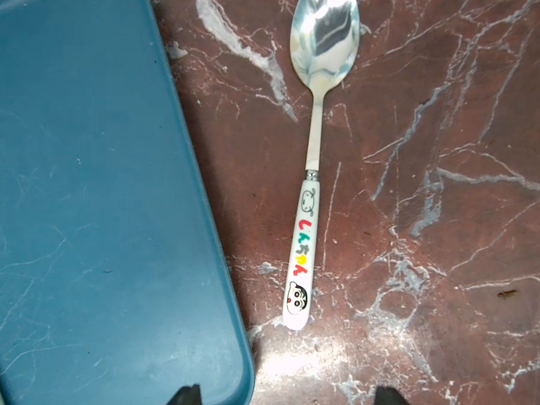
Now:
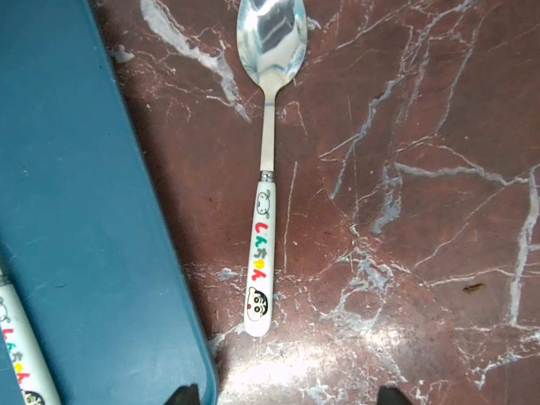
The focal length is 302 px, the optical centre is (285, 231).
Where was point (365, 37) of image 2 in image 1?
[414, 44]
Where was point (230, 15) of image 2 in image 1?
[283, 17]
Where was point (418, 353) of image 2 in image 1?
[449, 355]
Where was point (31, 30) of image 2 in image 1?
[90, 23]
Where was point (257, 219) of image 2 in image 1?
[301, 217]
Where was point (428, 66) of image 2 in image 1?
[475, 74]
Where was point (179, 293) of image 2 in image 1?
[220, 284]
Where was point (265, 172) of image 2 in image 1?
[311, 171]
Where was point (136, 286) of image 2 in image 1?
[179, 275]
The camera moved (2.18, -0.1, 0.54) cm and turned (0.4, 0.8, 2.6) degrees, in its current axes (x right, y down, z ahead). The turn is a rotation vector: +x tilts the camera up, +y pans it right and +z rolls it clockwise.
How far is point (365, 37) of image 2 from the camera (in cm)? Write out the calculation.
Same point in image 1: (414, 44)
Lens distortion: small, but non-square pixels can throw off triangulation
Estimated depth ≈ 16.6 cm
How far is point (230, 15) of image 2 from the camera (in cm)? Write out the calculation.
Same point in image 1: (283, 17)
Lens distortion: small, but non-square pixels can throw off triangulation
Estimated depth ≈ 16.8 cm
